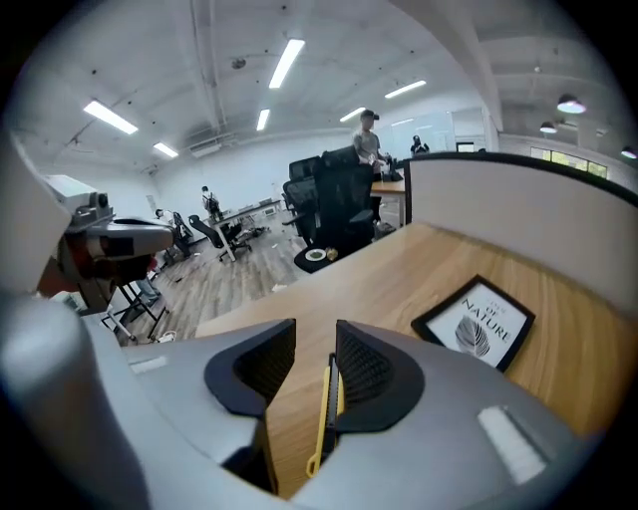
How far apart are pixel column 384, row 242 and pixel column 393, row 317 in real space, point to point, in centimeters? about 29 cm
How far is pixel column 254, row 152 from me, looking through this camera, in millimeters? about 4447 mm
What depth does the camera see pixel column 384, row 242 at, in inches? about 19 in
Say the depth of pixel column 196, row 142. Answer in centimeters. about 330 cm
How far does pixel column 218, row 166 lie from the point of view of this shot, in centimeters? about 417 cm
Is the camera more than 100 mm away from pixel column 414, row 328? yes
